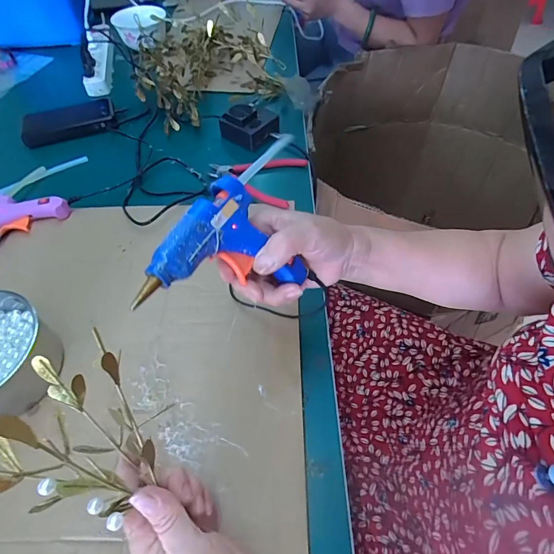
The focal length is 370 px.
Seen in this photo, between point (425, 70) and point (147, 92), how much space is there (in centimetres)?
66.9

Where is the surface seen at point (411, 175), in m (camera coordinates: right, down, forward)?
(0.403, -0.305, 1.099)

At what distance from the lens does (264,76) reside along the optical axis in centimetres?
73.7

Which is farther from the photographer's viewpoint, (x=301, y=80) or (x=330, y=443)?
(x=301, y=80)

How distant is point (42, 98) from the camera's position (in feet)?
2.876

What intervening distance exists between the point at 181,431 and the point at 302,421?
0.383 feet

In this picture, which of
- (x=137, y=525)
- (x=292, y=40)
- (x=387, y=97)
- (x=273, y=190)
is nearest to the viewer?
(x=137, y=525)

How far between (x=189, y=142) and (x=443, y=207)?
82.2cm

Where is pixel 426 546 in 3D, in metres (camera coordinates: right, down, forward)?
(0.163, 0.295, 0.402)

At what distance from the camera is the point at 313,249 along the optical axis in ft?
0.976

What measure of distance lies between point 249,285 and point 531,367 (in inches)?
8.31

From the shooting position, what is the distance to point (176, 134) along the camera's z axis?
680mm

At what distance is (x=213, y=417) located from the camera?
358mm

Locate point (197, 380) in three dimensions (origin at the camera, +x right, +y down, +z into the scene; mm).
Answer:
(-83, 108, 383)

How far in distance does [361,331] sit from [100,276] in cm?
38.6

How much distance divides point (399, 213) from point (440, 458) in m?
0.912

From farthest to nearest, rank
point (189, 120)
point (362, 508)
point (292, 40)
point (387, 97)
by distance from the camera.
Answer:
point (292, 40) → point (387, 97) → point (189, 120) → point (362, 508)

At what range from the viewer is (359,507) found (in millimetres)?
453

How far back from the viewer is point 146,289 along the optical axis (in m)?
0.244

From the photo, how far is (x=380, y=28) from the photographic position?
2.957 ft

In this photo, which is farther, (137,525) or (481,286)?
(481,286)

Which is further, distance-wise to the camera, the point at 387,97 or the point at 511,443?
the point at 387,97

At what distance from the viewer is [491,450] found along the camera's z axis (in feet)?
0.899
